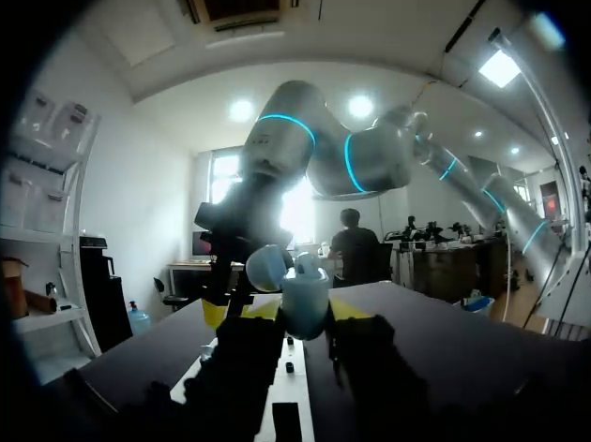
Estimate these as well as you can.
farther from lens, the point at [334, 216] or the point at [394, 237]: The point at [334, 216].
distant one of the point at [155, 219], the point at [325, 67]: The point at [155, 219].
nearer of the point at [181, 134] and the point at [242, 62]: The point at [242, 62].
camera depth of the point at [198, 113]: 6.3 feet.
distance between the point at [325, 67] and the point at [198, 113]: 5.0 feet.
